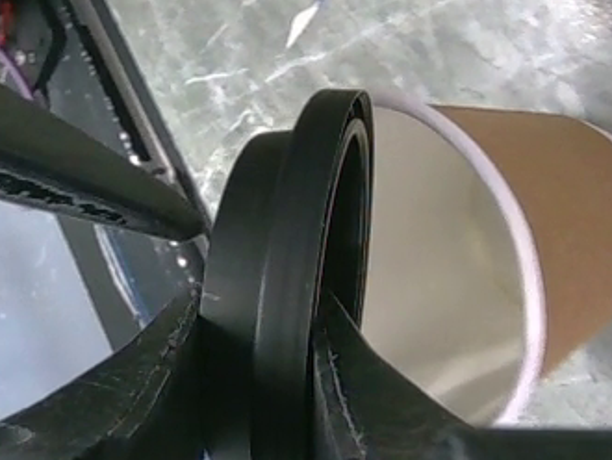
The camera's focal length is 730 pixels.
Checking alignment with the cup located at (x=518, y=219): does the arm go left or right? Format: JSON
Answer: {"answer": "right"}
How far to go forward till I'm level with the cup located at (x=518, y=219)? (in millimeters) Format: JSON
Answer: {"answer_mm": 7}
